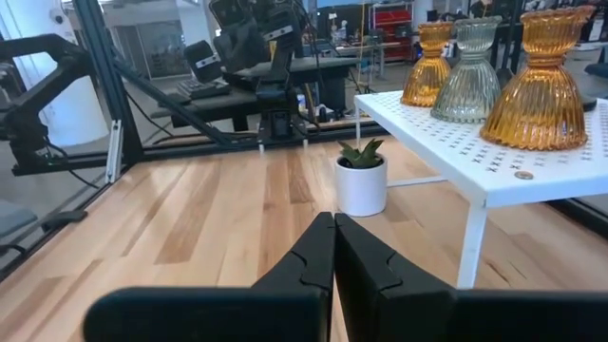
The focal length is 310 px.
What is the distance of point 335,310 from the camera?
0.293m

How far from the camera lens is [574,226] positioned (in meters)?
0.378

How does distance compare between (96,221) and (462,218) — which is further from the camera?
(96,221)

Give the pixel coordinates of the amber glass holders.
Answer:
(546,85)

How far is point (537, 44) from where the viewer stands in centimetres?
21.8

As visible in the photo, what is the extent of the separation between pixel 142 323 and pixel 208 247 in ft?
1.281

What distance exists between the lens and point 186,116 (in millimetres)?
710

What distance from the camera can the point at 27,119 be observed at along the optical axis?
2.218 feet

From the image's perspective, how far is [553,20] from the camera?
0.689 feet

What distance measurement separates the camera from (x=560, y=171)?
0.187 meters

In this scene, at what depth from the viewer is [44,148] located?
2.386 feet

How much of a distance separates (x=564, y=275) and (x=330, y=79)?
38.16 inches

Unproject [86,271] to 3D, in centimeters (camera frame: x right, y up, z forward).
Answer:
(-26.6, -12.0, 37.5)

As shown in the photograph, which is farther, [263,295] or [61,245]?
[61,245]

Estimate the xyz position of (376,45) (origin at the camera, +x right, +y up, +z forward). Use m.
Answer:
(1.111, 1.958, 4.728)

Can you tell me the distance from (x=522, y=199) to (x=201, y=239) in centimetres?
36.7

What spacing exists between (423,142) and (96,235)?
1.523 ft

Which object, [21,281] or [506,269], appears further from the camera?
[21,281]
